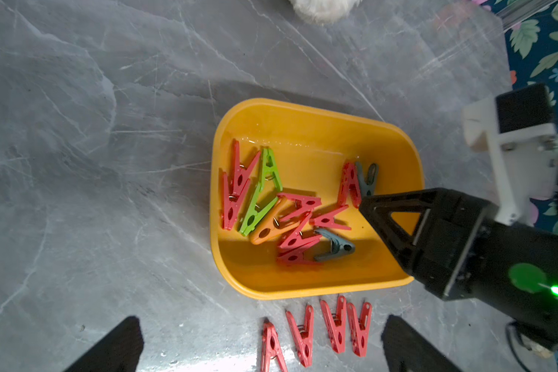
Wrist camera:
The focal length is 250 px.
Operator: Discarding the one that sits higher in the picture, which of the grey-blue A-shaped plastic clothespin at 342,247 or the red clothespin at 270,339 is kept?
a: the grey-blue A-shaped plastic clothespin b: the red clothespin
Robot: b
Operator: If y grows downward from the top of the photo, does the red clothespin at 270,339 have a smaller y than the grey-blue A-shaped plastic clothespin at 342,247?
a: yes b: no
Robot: b
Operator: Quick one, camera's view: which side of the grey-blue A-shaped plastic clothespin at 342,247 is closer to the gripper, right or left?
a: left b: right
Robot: a
